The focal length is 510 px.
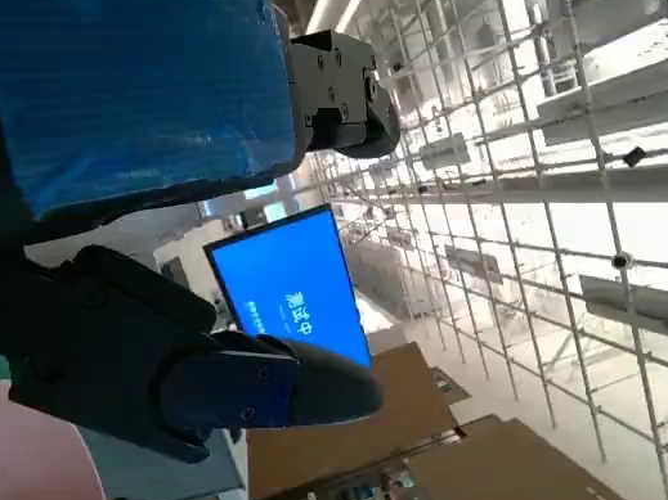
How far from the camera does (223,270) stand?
4.478ft

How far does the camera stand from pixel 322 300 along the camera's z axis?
58.50 inches

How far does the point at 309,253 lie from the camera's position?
1.43m

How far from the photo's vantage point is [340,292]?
149.9 centimetres

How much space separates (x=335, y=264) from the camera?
1464 mm

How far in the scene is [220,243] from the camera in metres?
1.34
